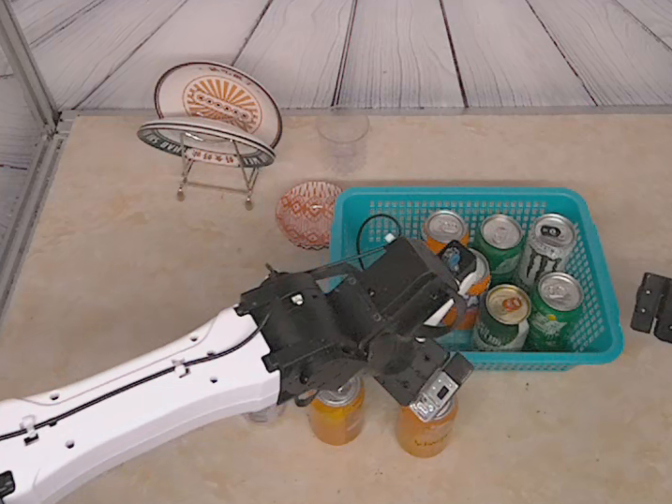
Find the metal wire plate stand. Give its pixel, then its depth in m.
(234, 165), 1.087 m
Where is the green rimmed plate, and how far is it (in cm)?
(193, 139), 102.6 cm
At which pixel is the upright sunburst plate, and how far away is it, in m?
(207, 91), 1.055 m
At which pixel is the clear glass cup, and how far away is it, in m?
(346, 131), 1.091 m
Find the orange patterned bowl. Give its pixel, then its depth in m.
(304, 210), 1.073 m
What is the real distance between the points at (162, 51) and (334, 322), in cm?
77.2
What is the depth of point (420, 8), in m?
1.10
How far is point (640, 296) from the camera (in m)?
0.78
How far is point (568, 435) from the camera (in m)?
0.88
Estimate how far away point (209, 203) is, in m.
1.12
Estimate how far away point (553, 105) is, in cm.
126.6
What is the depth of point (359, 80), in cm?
121.9
